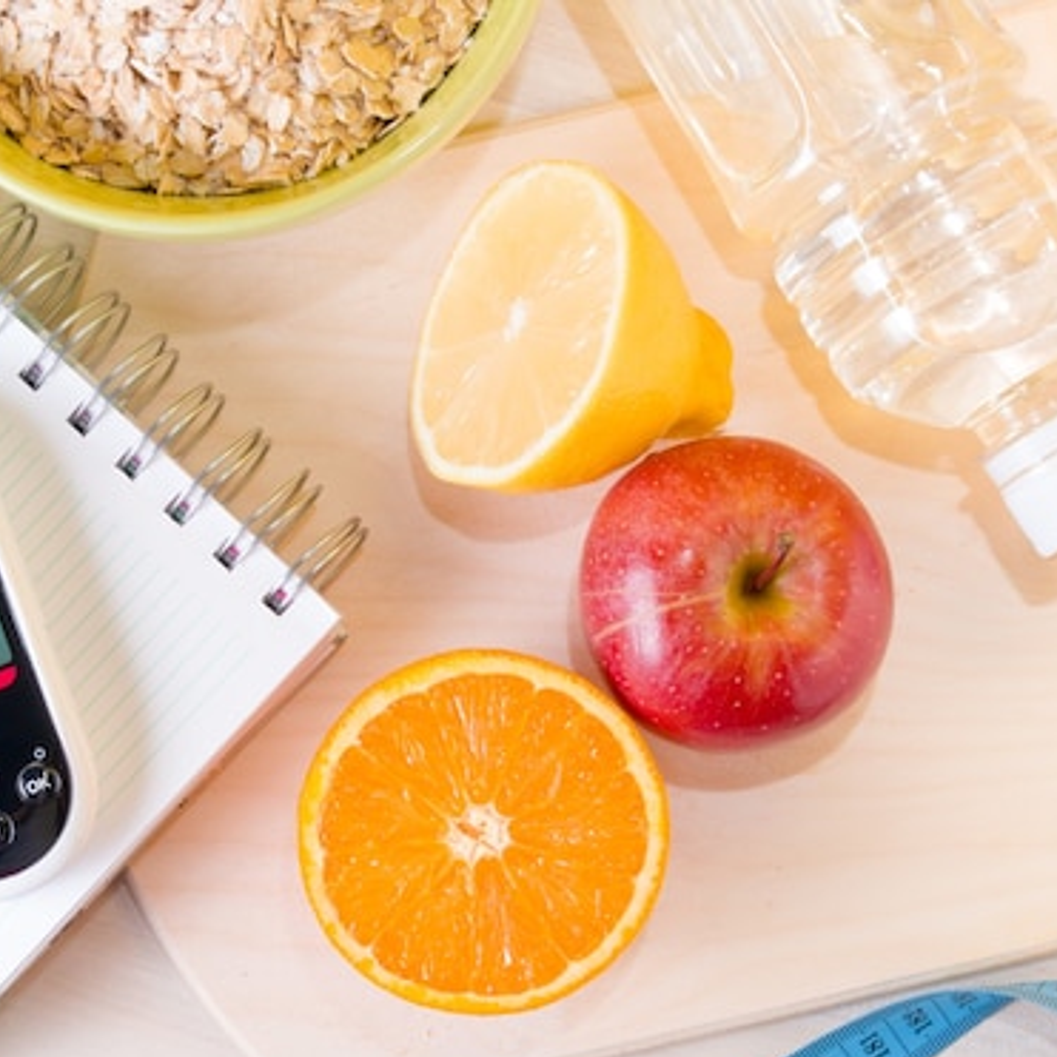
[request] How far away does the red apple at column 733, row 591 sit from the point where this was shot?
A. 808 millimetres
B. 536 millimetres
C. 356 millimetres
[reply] B
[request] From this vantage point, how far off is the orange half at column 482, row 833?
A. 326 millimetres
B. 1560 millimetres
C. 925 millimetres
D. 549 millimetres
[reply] D
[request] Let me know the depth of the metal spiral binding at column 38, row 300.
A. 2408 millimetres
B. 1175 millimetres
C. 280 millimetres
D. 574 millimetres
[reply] D
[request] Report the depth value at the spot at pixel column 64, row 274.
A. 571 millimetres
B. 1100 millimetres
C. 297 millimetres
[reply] A
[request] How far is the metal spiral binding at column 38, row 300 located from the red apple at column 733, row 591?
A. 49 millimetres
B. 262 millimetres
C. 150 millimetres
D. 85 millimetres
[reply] C
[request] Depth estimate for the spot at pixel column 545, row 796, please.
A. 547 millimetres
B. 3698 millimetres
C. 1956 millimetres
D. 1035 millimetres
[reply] A
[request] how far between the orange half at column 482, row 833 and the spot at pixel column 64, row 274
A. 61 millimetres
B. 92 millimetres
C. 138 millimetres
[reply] C
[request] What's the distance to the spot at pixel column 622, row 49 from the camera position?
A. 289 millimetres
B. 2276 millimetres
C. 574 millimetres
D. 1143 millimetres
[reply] C
